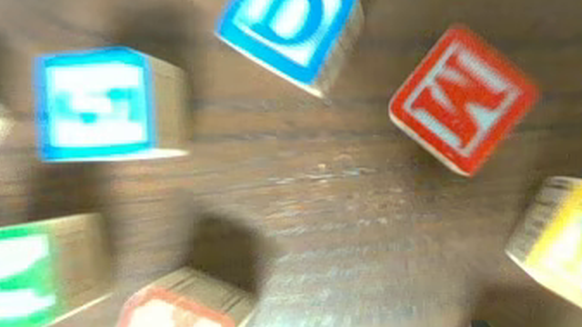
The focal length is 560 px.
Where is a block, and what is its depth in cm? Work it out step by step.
Pixel: (465, 97)
Endpoints: (426, 147), (500, 54)
Size in pixels = √((500 - 426)² + (147 - 54)²) = 119 px
True size ≈ 3.3 cm
Distance = focal length · true size / size in pixels = 560 · 3.3 / 119 = 15.5 cm
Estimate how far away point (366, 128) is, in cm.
18.7
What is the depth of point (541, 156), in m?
0.18
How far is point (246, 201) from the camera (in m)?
0.19
